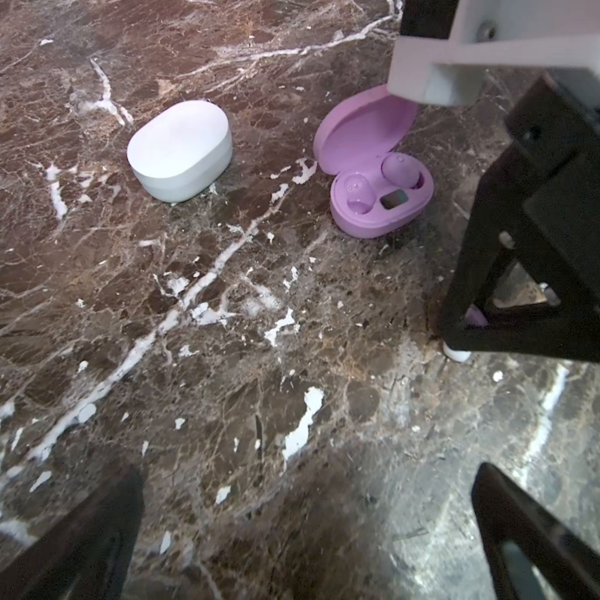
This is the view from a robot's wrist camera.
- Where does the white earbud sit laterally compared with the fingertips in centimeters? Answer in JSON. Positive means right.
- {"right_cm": 7.8}
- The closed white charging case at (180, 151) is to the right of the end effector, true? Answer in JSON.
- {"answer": false}
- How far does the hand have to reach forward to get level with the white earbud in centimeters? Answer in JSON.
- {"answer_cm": 7.3}
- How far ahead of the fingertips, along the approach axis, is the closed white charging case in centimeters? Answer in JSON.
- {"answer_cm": 13.1}
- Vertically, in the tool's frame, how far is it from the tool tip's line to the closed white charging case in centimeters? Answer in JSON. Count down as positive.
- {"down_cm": -6.8}
